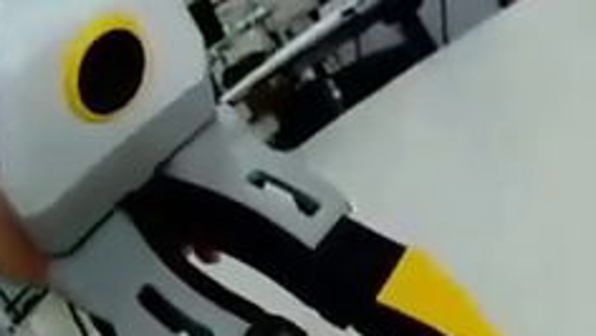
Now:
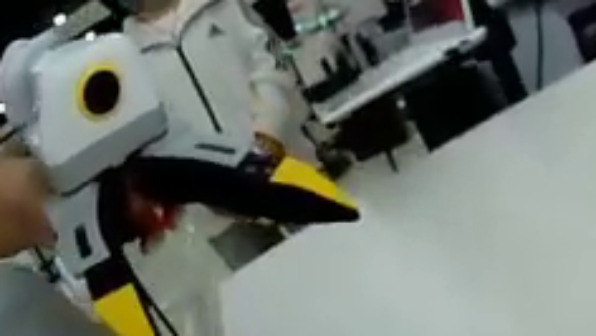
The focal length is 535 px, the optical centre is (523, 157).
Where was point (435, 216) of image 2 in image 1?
[333, 176]
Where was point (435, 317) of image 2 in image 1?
hidden
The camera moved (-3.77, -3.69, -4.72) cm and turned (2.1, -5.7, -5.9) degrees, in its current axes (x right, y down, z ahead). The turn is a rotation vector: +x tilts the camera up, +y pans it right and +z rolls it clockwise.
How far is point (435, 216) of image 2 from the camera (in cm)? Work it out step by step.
Match in image 1: (333, 176)
Lens distortion: too large to triangulate
Depth ~ 50.1 cm
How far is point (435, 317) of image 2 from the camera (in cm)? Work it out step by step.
Match in image 1: hidden, so can't triangulate
Depth ~ 34.5 cm
